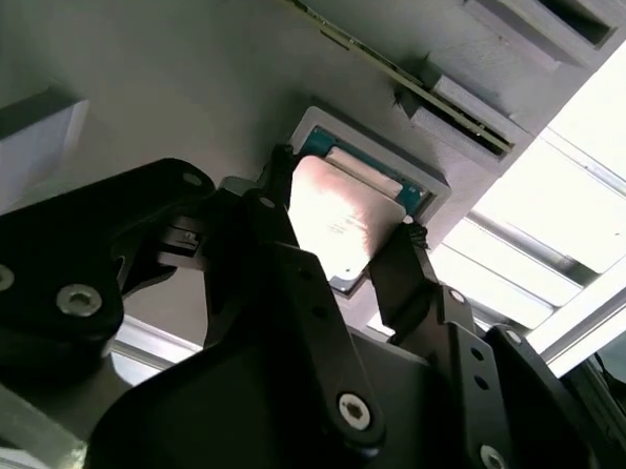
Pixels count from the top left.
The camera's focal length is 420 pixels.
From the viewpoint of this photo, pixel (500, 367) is 0.102 meters away.
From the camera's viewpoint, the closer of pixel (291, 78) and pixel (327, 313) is pixel (327, 313).
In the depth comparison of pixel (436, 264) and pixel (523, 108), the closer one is pixel (523, 108).
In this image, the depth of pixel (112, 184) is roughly 0.090 meters.
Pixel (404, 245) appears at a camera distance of 0.143 meters.
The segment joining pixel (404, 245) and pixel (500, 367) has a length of 0.052 meters.
